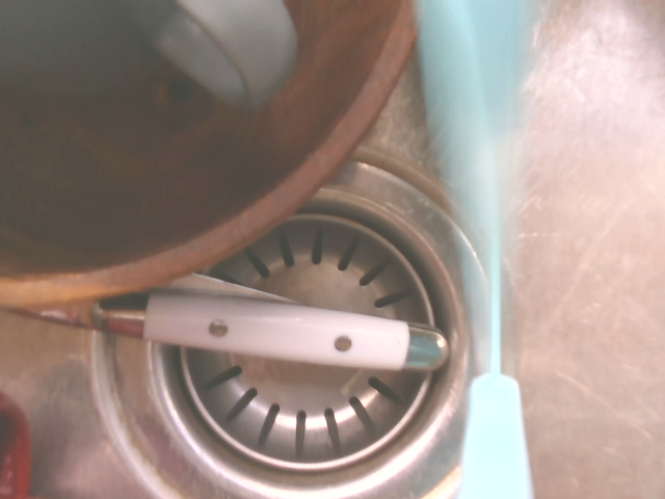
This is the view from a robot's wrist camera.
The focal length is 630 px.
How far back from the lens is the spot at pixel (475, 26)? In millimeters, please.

197 mm

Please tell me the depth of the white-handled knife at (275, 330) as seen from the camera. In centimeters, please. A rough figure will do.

18 cm

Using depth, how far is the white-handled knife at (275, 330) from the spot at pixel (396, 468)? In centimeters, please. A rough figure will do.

6 cm

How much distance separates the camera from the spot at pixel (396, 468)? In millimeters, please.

192 mm

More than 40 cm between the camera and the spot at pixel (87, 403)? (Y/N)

N

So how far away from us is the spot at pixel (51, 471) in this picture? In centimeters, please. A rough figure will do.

19 cm

